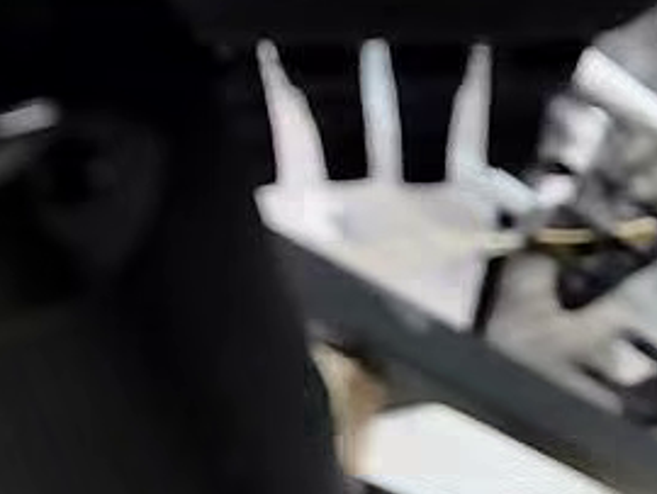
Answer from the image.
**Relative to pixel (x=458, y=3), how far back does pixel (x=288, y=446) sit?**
28 millimetres

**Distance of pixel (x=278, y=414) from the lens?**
86 millimetres

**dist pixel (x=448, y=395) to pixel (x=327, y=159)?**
182 millimetres

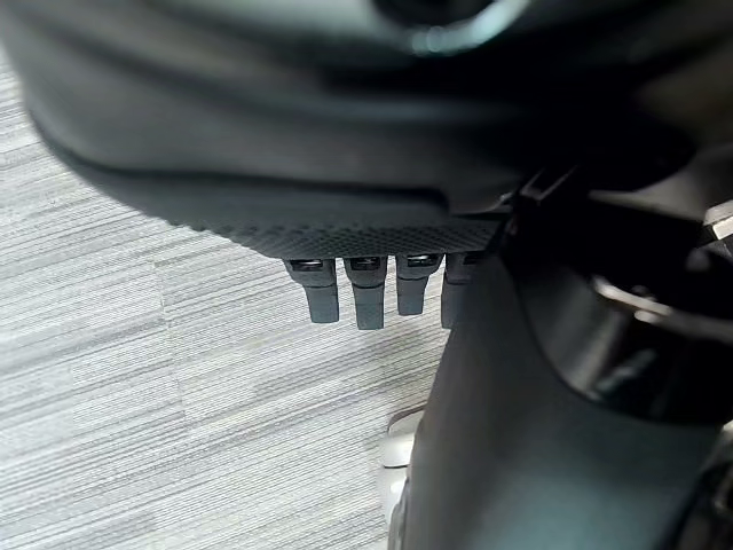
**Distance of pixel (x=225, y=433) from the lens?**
510 millimetres

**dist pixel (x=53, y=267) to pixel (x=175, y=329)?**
226 millimetres

